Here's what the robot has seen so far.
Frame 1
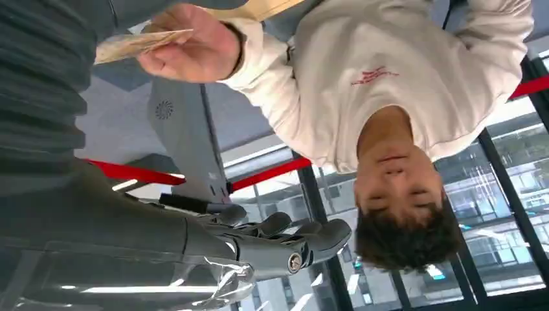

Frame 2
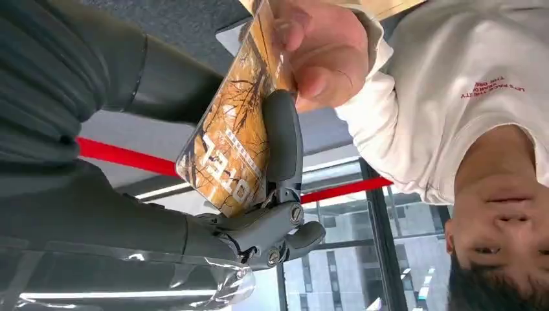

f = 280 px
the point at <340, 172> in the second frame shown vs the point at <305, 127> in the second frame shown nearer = point at <305, 127> in the second frame shown
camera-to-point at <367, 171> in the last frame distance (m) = 3.61
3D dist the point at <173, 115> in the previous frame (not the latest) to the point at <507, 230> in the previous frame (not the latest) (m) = 2.97
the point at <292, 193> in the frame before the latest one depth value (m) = 3.84
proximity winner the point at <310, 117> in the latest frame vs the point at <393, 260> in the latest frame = point at <310, 117> in the latest frame
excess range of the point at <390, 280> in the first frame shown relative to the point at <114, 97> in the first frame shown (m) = 1.22
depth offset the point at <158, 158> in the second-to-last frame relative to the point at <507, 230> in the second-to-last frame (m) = 0.72
